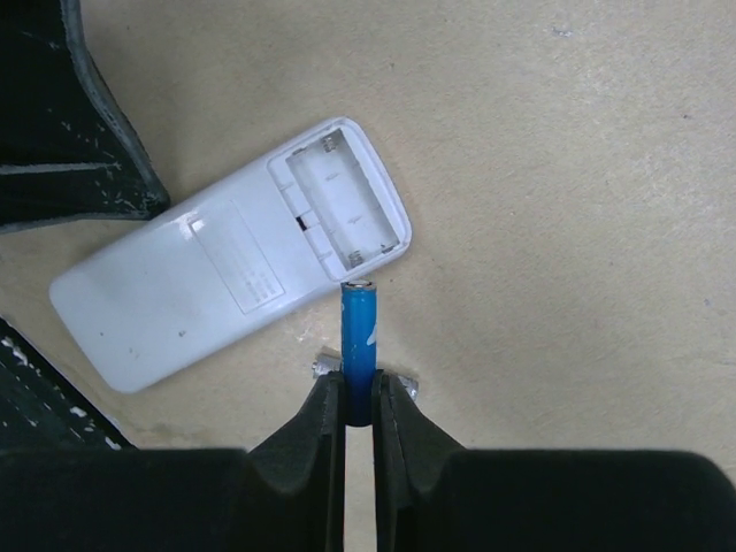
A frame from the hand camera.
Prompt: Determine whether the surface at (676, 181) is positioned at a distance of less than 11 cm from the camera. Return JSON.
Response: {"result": false}

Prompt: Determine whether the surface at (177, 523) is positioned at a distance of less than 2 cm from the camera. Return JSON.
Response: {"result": false}

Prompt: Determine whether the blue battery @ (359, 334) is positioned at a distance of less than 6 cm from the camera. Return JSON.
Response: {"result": false}

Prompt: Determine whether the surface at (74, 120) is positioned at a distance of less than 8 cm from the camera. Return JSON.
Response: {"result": false}

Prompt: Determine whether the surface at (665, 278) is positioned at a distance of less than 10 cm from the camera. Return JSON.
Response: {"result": false}

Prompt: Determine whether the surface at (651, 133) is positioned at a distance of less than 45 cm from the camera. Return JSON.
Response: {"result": true}

